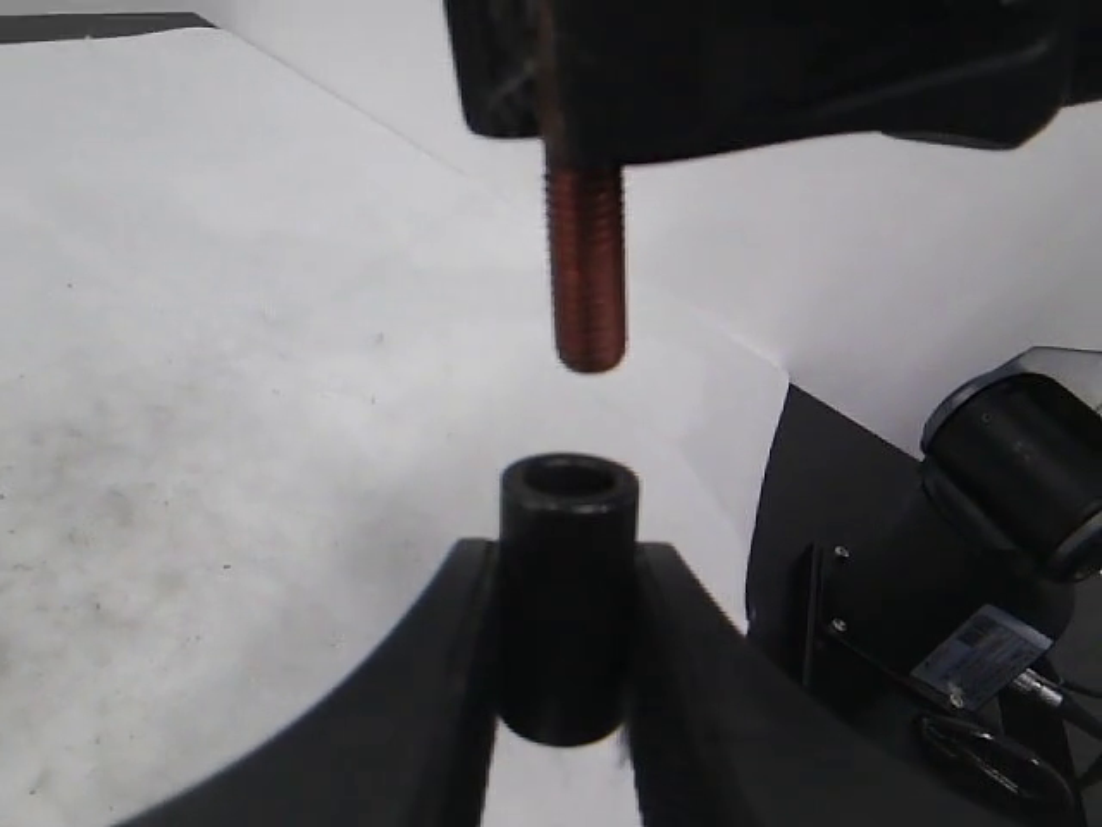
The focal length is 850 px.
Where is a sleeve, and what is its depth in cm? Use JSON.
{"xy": [569, 586], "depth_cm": 10.4}
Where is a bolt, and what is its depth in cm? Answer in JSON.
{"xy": [589, 257], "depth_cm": 9.3}
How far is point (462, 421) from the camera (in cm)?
47.0
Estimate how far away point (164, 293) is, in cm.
44.4
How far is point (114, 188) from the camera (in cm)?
50.1
